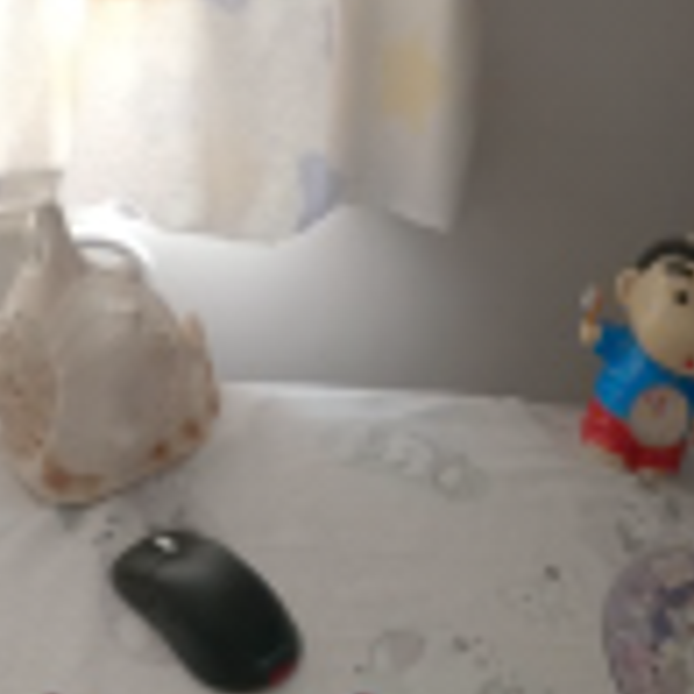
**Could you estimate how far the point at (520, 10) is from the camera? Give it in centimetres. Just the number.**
66.8

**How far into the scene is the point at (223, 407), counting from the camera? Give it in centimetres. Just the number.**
53.7

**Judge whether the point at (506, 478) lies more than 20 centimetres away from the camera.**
Yep.

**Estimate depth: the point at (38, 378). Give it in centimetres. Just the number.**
39.0

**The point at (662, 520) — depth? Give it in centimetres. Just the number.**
49.2

